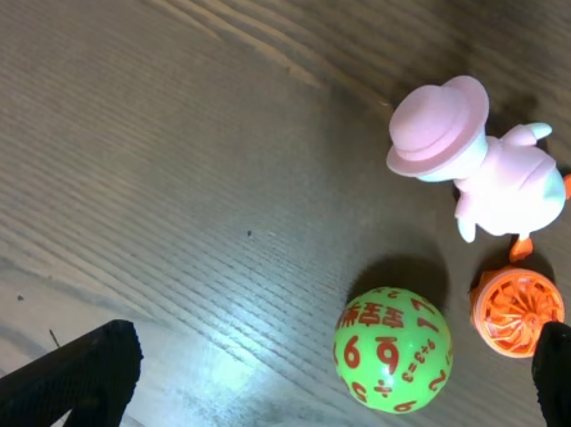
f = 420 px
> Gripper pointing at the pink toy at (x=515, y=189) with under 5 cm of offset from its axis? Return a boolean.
false
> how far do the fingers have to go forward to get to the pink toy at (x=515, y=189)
5.1 in
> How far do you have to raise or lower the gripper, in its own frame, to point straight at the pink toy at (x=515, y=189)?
down 0.9 in
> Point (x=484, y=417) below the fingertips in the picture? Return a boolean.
true
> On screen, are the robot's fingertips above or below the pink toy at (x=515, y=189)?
below
